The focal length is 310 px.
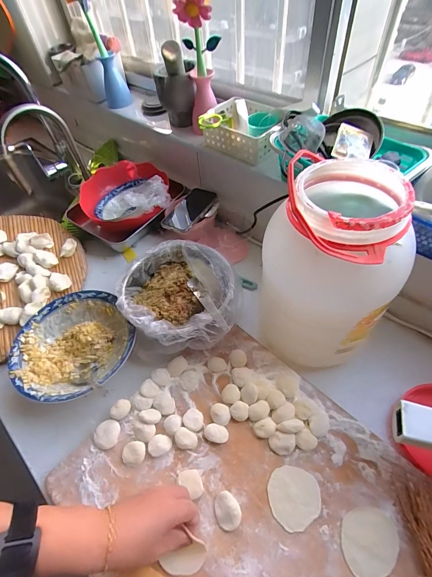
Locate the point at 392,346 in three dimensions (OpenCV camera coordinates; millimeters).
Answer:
(327, 106, 565)

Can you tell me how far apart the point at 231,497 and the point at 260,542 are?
56 mm

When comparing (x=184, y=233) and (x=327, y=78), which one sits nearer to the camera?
(x=327, y=78)

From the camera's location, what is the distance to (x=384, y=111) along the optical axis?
0.64m

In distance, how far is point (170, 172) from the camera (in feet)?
2.65

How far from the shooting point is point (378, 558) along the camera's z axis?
0.35 metres

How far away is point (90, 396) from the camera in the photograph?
0.52m

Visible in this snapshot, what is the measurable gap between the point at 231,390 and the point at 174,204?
475 mm

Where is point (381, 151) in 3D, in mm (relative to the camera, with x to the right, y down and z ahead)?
(264, -218, 487)

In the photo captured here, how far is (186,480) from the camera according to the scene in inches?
16.01

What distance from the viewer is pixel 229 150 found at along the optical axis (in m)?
0.65

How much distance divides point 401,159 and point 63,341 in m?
0.66

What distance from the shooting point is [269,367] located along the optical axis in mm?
502

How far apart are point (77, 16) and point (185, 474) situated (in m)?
1.10

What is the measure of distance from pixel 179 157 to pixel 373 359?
2.045 ft

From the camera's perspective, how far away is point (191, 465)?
424mm

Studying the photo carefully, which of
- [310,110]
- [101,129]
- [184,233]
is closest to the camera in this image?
[310,110]

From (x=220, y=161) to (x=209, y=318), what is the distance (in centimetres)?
38.2

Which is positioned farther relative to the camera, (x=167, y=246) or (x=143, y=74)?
(x=143, y=74)

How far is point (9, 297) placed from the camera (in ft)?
2.09

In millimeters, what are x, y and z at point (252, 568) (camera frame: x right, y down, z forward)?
(43, 323, 355)

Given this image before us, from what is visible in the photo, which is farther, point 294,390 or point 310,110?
point 310,110

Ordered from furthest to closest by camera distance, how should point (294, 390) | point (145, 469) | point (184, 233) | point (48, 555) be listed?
point (184, 233) → point (294, 390) → point (145, 469) → point (48, 555)
